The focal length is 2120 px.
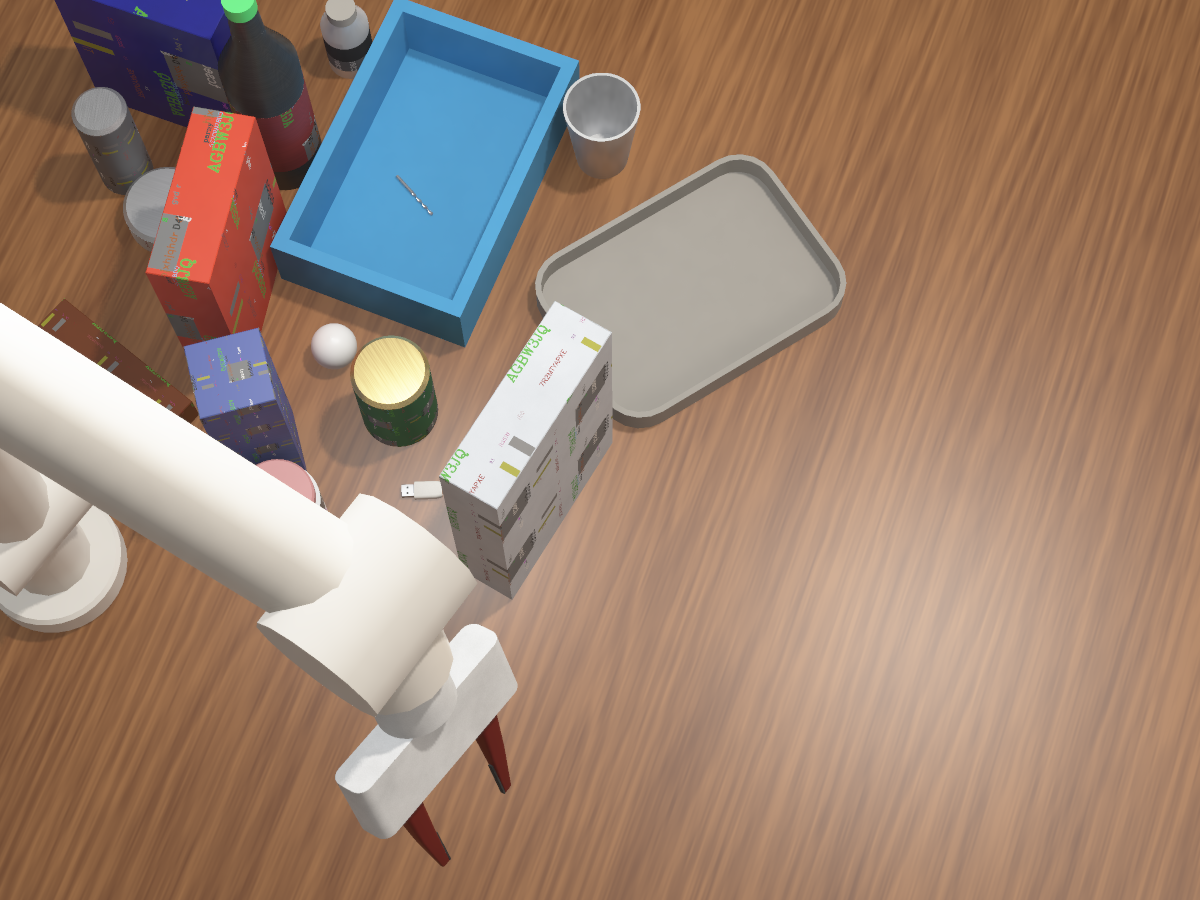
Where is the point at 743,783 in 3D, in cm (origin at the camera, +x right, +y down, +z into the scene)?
(13.2, 30.6, 194.3)

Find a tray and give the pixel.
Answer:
(697, 286)

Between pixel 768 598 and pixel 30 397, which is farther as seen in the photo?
pixel 768 598

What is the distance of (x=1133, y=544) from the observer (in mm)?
2018

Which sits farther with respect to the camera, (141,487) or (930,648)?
(930,648)

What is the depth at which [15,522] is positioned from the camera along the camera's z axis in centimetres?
176.3

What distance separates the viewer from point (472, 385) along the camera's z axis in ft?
6.815

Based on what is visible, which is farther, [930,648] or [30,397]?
[930,648]

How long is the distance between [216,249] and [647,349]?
0.444 metres

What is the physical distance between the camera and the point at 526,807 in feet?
6.356

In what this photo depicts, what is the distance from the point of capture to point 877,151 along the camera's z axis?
7.088ft

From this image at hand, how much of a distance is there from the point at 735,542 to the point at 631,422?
15.4 cm

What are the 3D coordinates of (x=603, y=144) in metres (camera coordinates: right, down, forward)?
(0.003, -0.297, 2.060)

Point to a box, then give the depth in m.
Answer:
(243, 398), 1.849 m

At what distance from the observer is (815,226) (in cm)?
213.3

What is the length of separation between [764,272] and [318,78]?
507 mm

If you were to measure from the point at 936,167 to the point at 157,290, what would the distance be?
79.3 cm

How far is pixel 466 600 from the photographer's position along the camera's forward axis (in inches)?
78.89

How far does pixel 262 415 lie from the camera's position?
1.873m
